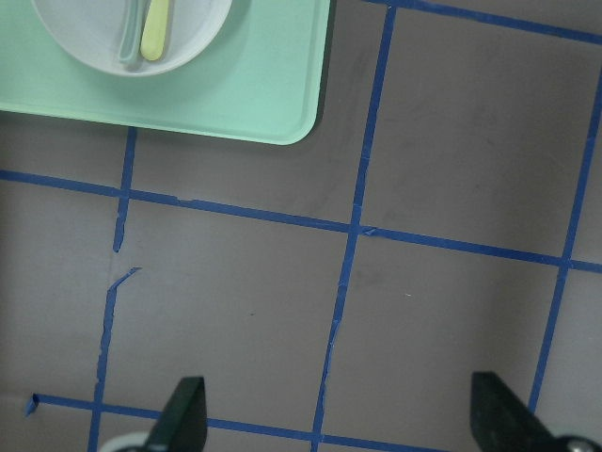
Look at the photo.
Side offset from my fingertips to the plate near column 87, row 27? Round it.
left: 23 cm

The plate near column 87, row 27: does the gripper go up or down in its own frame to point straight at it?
up

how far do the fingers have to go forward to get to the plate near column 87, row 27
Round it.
about 30 cm

